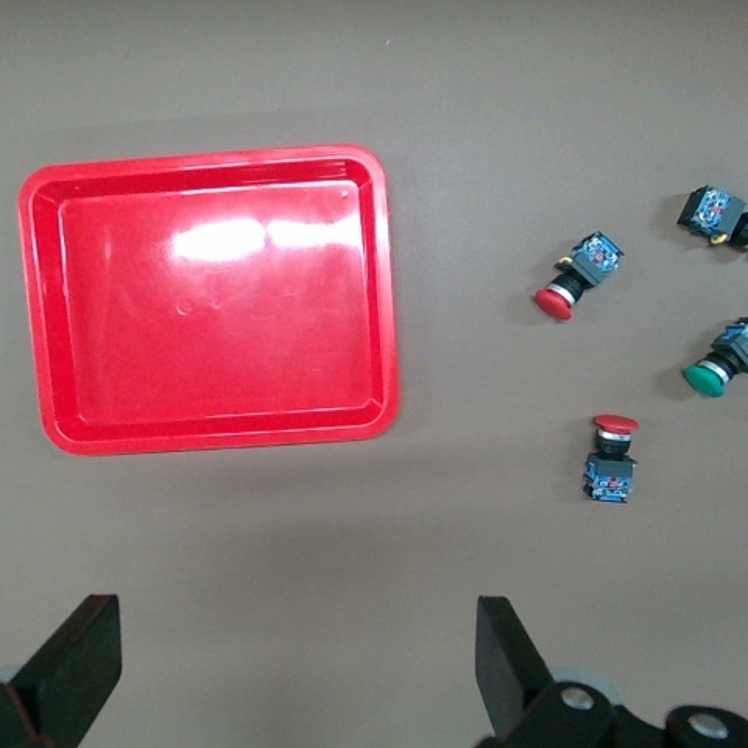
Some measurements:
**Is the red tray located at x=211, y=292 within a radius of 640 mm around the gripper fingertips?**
yes

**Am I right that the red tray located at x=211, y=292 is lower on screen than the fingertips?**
no

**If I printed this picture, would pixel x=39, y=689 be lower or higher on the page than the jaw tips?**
lower

